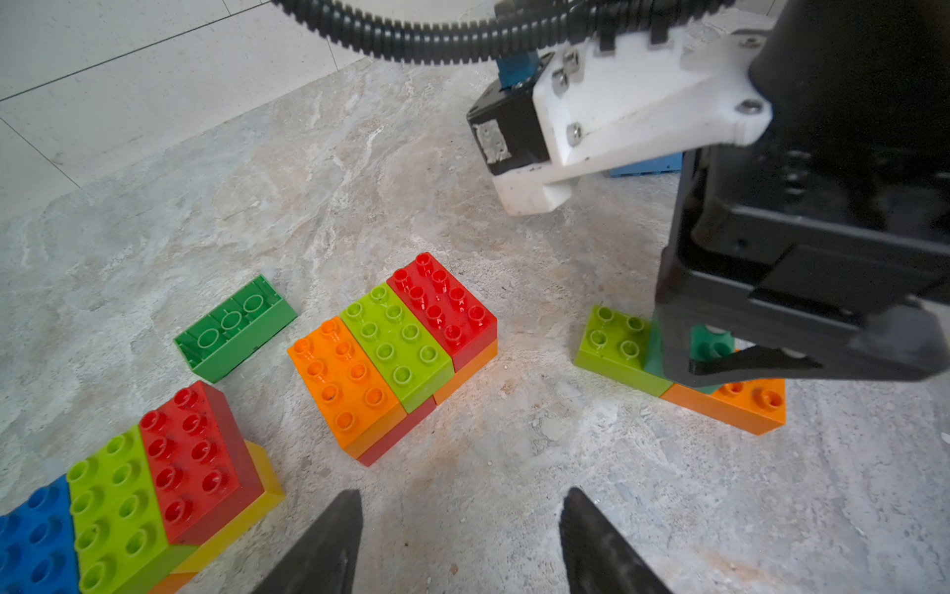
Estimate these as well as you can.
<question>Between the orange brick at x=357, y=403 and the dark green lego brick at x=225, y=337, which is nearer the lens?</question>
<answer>the orange brick</answer>
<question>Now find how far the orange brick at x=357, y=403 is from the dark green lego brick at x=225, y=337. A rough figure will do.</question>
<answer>12 cm</answer>
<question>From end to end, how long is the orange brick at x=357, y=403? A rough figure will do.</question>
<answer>6 cm</answer>
